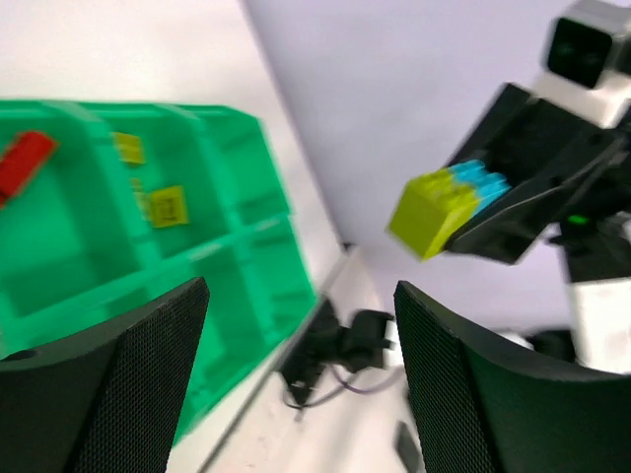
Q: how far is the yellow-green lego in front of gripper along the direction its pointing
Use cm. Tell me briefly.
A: Around 6.2 centimeters forward.
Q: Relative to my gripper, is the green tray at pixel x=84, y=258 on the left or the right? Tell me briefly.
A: The answer is left.
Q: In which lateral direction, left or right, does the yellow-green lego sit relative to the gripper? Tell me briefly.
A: Right, I think.
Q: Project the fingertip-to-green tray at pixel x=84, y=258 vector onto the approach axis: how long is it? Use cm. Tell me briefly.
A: Still 13.5 centimeters.
